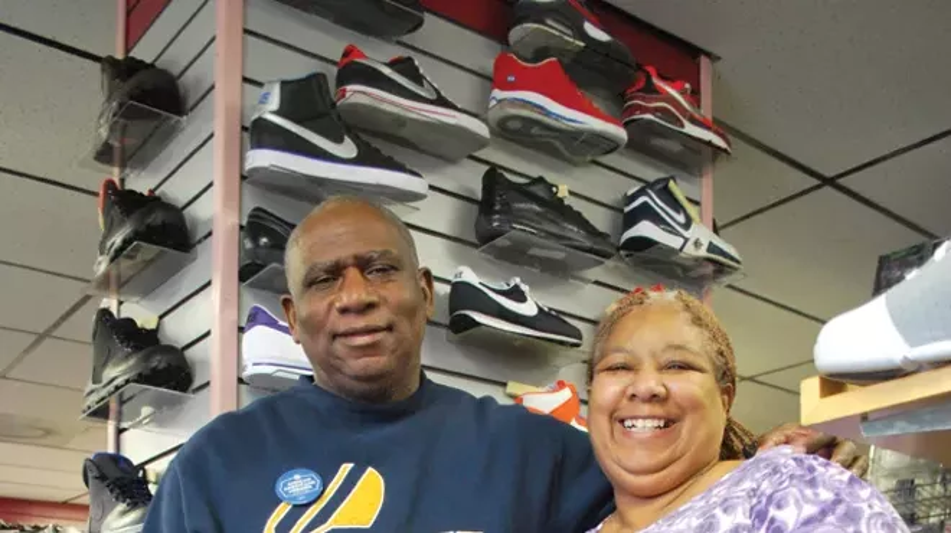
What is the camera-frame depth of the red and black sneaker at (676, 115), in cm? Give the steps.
Edge pixels: (622, 119), (730, 147)
Real size across the view ~ 29.5 cm
Size in pixels = sqrt((730 - 622)**2 + (147 - 119)**2) = 112 px
Focal length ~ 990 px
Distance from the camera = focal length * real size / size in pixels = 990 * 29.5 / 112 = 260.8 cm
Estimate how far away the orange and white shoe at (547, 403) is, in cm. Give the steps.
Edge pixels: (515, 398), (587, 427)
Real size across the view ~ 17.4 cm
Size in pixels = sqrt((587 - 515)**2 + (427 - 398)**2) = 78 px
Distance from the camera = focal length * real size / size in pixels = 990 * 17.4 / 78 = 220.8 cm
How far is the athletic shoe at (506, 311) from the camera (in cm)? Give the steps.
Edge pixels: (448, 315), (581, 330)
Real size across the view ~ 29.9 cm
Size in pixels = sqrt((581 - 448)**2 + (330 - 315)**2) = 134 px
Distance from the camera = focal length * real size / size in pixels = 990 * 29.9 / 134 = 220.9 cm
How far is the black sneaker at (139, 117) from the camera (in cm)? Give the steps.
Edge pixels: (128, 56), (128, 163)
Real size across the view ~ 23.7 cm
Size in pixels = 163 - 56 = 107 px
Distance from the camera = focal length * real size / size in pixels = 990 * 23.7 / 107 = 219.3 cm
